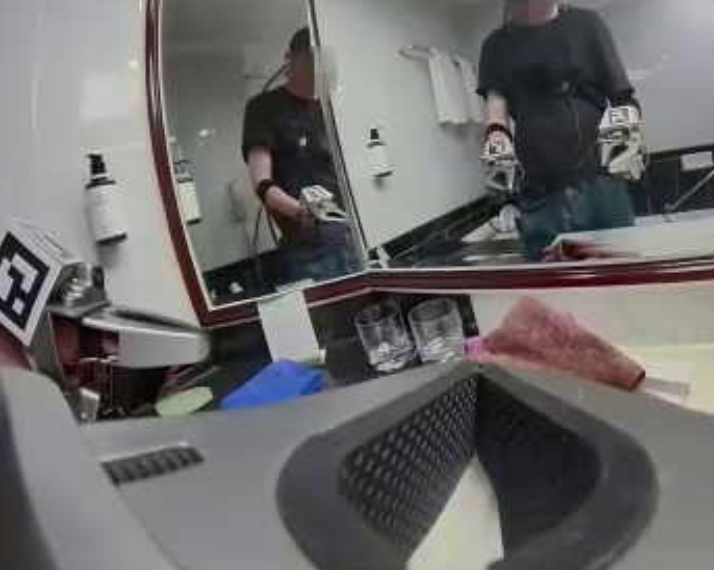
[request] As seen in the photo, which lies farther from the camera: the surface at x=386, y=63 or the surface at x=465, y=315?
A: the surface at x=465, y=315 B: the surface at x=386, y=63
[reply] B
[request] As seen in the photo, which lies farther from the camera: the surface at x=579, y=298 or the surface at x=406, y=456?
A: the surface at x=406, y=456 B: the surface at x=579, y=298
[reply] B
[request] As seen in the photo, which lies farther from the camera: the surface at x=471, y=96 or the surface at x=352, y=121?
A: the surface at x=471, y=96 B: the surface at x=352, y=121
[reply] A
[request] Quick one: depth of the surface at x=581, y=44?
A: 58.3 centimetres B: 92.5 centimetres
[reply] A
